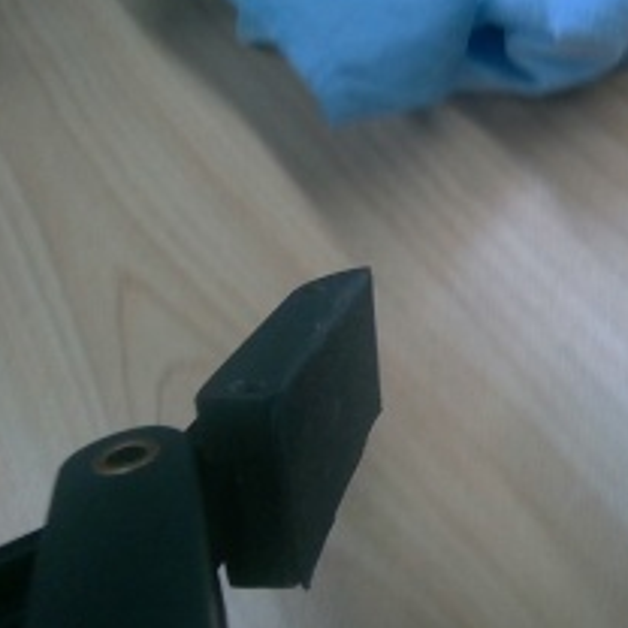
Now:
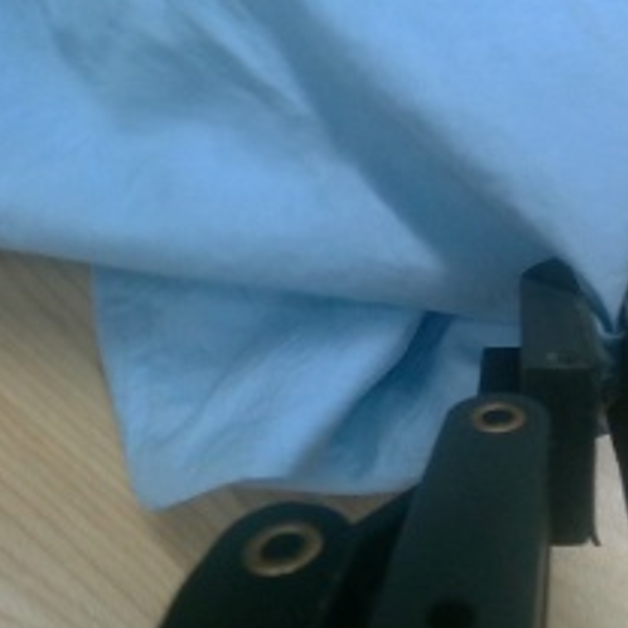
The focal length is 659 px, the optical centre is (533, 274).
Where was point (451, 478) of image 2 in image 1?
on the gripper
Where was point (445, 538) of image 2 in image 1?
on the gripper
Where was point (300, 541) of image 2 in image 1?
on the gripper
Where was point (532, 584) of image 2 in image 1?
on the gripper
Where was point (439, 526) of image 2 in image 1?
on the gripper
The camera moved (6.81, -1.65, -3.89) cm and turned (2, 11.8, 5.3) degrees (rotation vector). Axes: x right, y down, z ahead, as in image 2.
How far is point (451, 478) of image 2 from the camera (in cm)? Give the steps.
Same point in image 1: it moves with the camera, so can't triangulate
Estimated depth ≈ 6.3 cm
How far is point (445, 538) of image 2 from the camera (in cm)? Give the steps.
Same point in image 1: it moves with the camera, so can't triangulate
Estimated depth ≈ 5.6 cm
